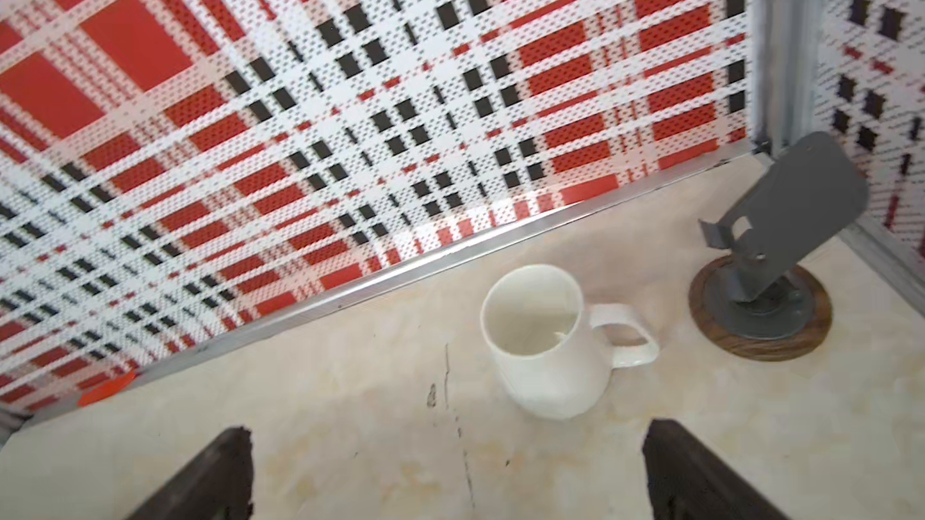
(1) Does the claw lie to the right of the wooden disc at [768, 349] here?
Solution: Nope
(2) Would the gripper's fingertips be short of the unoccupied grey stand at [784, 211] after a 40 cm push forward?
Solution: Nope
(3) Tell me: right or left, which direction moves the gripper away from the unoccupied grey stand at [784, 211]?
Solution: Left
